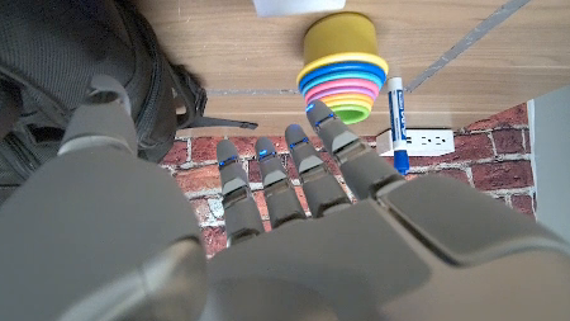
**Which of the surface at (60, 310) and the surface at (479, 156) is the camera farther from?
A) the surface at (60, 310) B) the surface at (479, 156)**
B

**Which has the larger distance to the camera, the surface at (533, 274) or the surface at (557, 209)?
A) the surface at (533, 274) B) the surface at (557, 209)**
B

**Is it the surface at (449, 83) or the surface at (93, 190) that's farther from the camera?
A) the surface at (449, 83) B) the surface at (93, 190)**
A

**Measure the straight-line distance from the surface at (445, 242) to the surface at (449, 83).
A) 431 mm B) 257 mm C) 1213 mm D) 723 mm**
A

